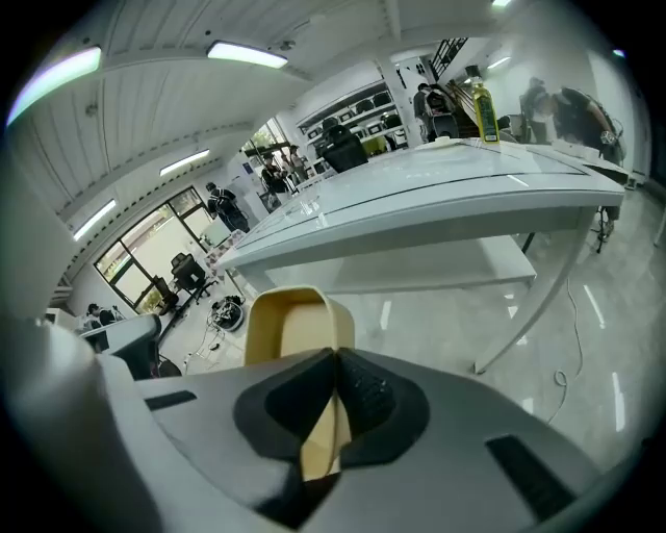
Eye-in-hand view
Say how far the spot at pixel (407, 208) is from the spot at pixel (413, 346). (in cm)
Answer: about 84 centimeters
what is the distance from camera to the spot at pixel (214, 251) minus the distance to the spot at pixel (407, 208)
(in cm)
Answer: about 146 centimeters
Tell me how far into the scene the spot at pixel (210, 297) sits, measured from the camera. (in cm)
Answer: about 274 centimeters
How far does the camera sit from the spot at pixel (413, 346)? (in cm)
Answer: about 74 centimeters
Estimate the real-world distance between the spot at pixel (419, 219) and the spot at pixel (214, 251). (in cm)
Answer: about 211 centimeters
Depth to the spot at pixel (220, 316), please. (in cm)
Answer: about 157 centimeters
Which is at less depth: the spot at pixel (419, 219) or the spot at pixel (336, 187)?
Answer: the spot at pixel (419, 219)
